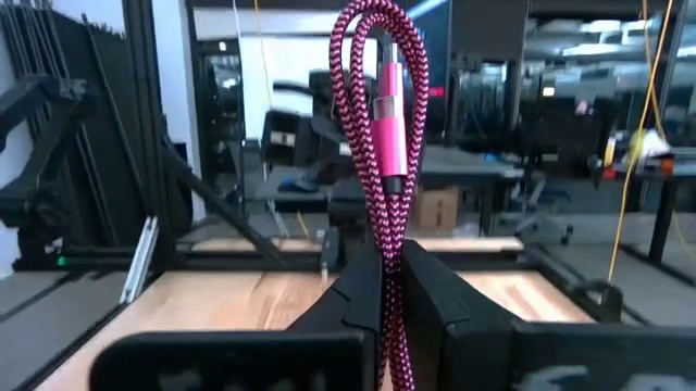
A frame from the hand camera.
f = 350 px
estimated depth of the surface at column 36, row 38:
2.12 meters
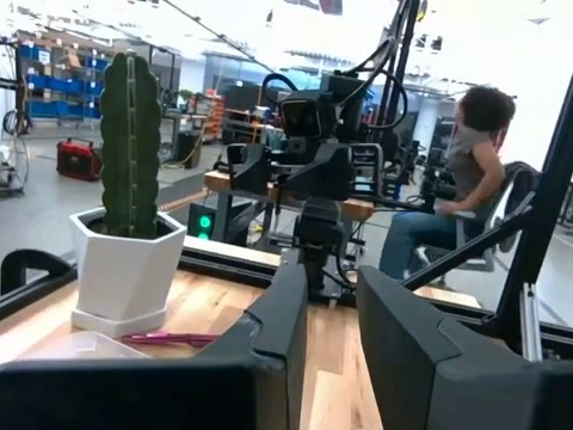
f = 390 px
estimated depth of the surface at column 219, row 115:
5.21 meters
